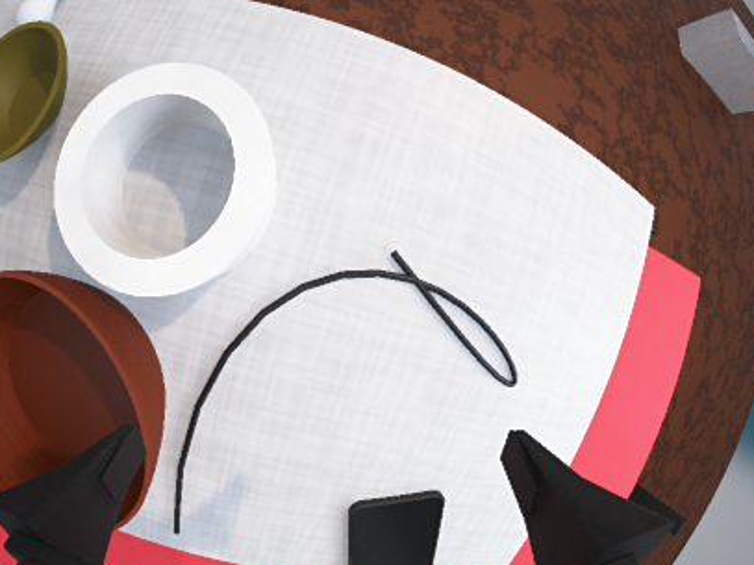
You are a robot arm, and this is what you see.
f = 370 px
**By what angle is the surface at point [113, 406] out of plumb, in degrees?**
90 degrees

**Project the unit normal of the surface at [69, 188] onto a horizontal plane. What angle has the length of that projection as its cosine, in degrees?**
90 degrees

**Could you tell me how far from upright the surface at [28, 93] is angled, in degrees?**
89 degrees

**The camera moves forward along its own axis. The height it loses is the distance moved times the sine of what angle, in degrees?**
75 degrees

